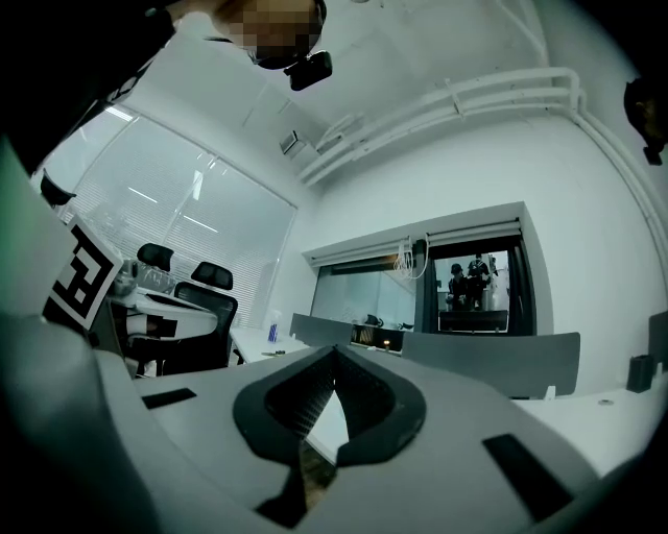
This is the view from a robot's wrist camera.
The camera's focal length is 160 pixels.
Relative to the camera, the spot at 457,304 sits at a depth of 3.5 feet.
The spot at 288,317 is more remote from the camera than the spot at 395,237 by 1.8 feet.
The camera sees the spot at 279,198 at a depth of 6.1 feet.
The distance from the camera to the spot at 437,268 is 4.1 feet.
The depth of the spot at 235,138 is 4.6 feet.
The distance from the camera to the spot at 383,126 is 4.4 feet.
